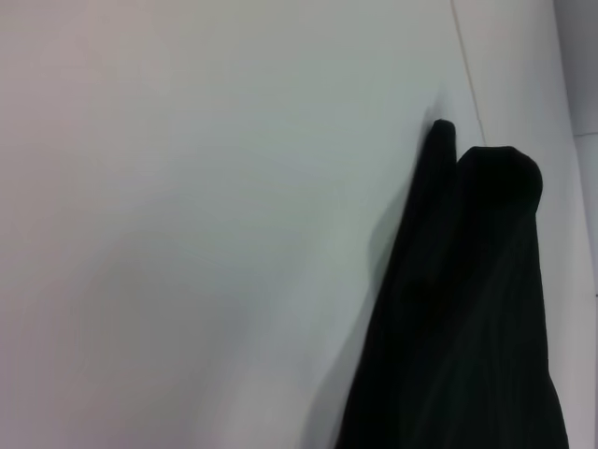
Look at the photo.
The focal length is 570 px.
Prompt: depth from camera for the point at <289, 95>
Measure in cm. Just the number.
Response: 18.7

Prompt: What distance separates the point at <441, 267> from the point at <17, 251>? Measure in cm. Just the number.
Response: 20.6

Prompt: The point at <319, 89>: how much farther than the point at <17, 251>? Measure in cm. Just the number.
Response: 10.4

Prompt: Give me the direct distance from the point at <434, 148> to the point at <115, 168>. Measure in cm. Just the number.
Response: 21.0

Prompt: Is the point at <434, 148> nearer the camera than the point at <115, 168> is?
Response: No.

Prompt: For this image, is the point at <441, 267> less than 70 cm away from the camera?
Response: Yes.

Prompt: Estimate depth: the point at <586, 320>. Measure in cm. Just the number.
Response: 95.7

